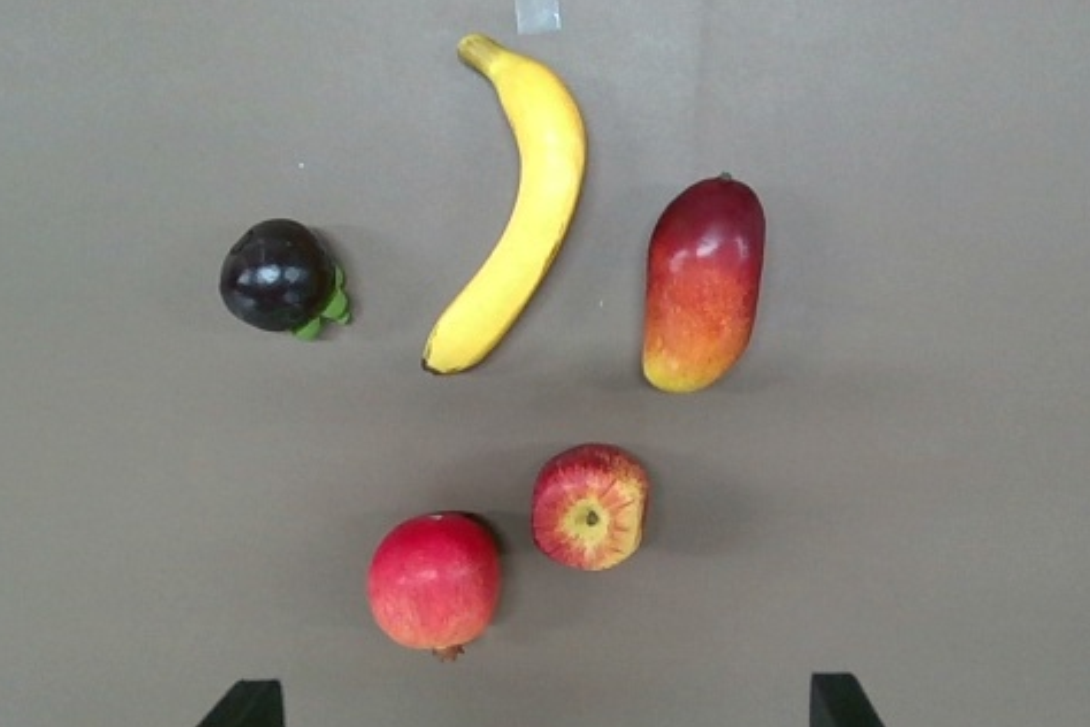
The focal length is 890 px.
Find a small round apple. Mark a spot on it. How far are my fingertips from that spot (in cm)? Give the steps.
Where the fingertips would meet: at (553, 696), depth ≈ 16.4 cm
Small round apple: at (589, 500), depth ≈ 49.6 cm
Forward = object depth - fingertip depth = 49.6 - 16.4 = 33.2 cm
Right of the fingertips ≈ -0.1 cm
Down from the fingertips ≈ 1.6 cm
Total distance = sqrt(forward^2 + right^2 + down^2) = sqrt(33.2^2 + (-0.1)^2 + 1.6^2) = 33.2 cm
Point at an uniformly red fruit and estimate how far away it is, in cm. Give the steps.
Location: (435, 567)
Edges: (434, 514), (434, 649)
Size in the image = 649 - 514 = 135 px
Physical size ≈ 7.7 cm
Distance = focal length * physical size / size in the image = 890 * 7.7 / 135 = 50.8 cm
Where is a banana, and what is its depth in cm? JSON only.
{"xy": [539, 106], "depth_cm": 48.2}
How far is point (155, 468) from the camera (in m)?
0.556
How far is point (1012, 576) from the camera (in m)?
0.562
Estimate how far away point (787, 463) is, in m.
0.549
